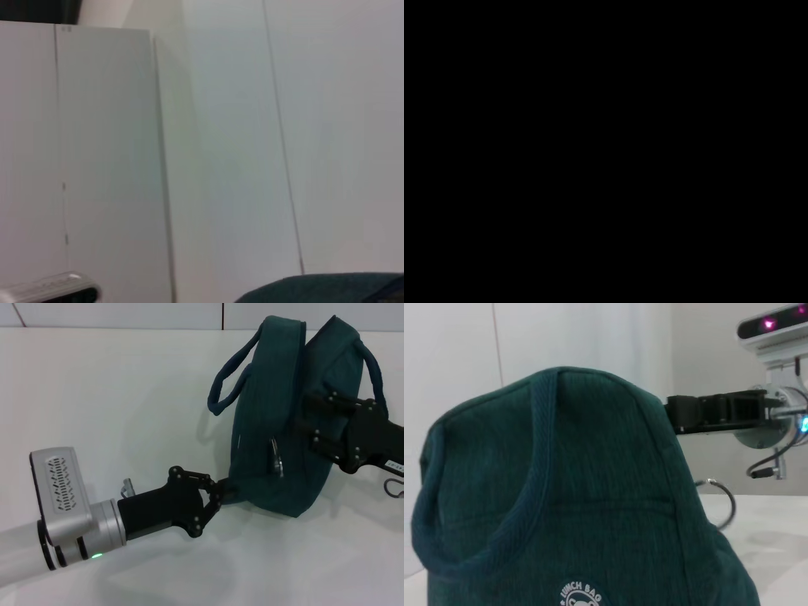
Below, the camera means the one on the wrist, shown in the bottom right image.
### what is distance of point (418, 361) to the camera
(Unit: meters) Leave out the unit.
0.474

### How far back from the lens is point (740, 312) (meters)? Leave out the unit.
1.506

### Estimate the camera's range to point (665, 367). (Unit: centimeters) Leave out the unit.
151.3

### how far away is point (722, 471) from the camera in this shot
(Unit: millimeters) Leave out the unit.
1605

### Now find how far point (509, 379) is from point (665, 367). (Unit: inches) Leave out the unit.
39.2

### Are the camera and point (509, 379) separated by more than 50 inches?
no

